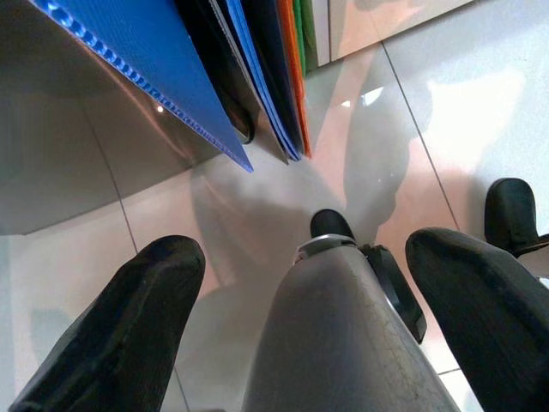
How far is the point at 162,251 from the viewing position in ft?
0.287

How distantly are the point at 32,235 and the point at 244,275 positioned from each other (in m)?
0.438

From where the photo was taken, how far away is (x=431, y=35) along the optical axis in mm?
563

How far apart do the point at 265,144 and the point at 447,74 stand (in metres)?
0.319

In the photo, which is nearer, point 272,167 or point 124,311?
point 124,311

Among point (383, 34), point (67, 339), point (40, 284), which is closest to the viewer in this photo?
point (67, 339)

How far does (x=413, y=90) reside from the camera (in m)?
0.574

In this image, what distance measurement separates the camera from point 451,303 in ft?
0.275

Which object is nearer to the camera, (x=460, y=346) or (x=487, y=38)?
(x=460, y=346)

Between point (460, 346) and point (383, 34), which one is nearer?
point (460, 346)

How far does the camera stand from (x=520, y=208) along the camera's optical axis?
1.743 ft

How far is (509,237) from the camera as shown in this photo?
0.528 metres

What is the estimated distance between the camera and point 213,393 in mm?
638

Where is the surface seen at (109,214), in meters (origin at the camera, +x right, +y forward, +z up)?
(-0.316, 0.668, -0.012)

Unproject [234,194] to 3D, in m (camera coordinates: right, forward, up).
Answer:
(-0.072, 0.623, 0.023)

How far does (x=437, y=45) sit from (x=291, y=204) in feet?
1.152

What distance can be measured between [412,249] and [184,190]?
57.8 cm

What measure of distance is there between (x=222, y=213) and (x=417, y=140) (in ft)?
1.164

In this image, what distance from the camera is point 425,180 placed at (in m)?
0.579

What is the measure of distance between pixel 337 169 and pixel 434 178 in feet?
0.522

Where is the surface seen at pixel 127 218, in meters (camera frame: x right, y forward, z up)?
(-0.278, 0.659, -0.020)

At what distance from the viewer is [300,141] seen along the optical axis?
49.0cm

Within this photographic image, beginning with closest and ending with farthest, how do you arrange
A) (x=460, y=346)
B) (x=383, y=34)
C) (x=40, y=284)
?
1. (x=460, y=346)
2. (x=383, y=34)
3. (x=40, y=284)
